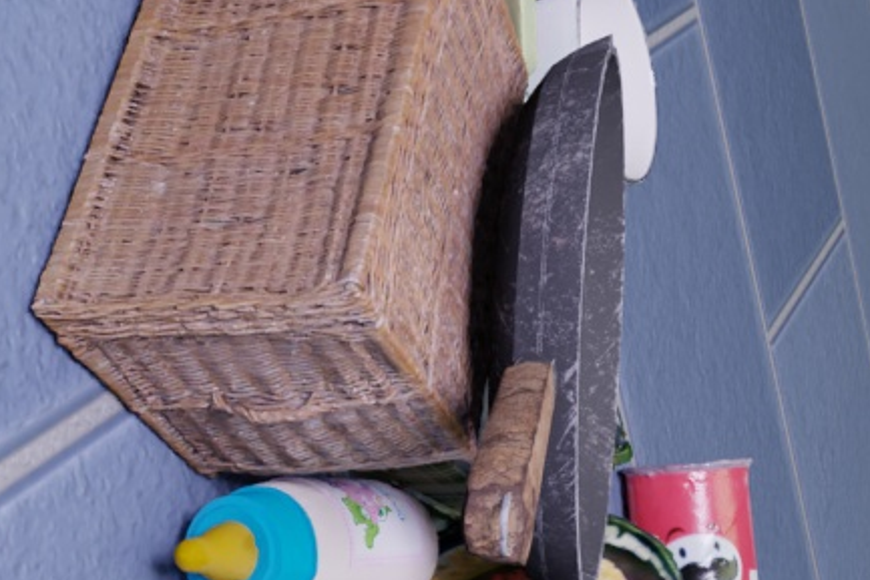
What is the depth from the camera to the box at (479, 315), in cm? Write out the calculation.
Opposite edges: (530, 101), (416, 500)
Physical size parallel to the image plane: about 18.1 cm
Apparent size = sqrt((530 - 416)^2 + (500 - 101)^2) = 415 px
Focal length: about 1840 px
Distance = focal length * physical size / apparent size = 1840 * 18.1 / 415 = 80.3 cm
